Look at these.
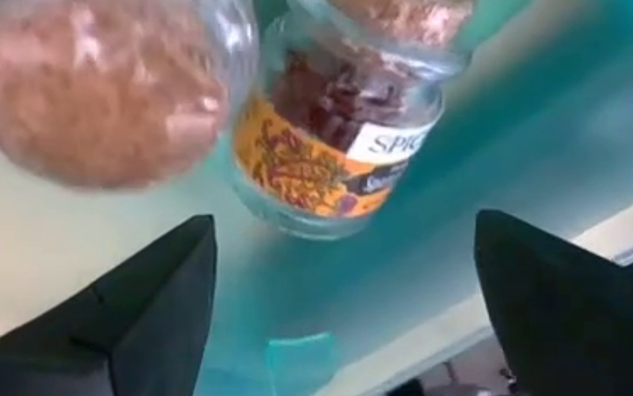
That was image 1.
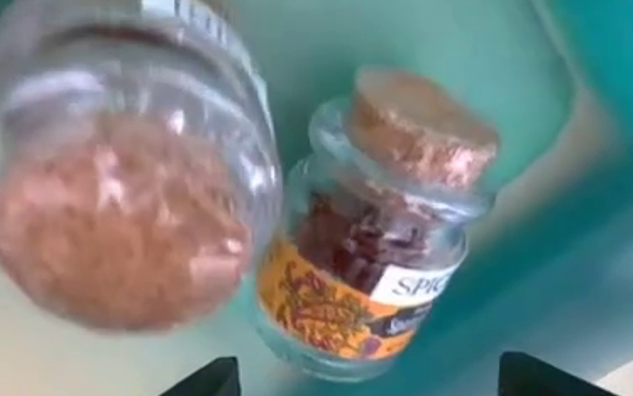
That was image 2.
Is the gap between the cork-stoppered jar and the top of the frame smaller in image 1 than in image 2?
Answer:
yes
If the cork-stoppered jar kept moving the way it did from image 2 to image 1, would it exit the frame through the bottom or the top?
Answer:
the top
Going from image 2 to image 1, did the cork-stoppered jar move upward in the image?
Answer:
yes
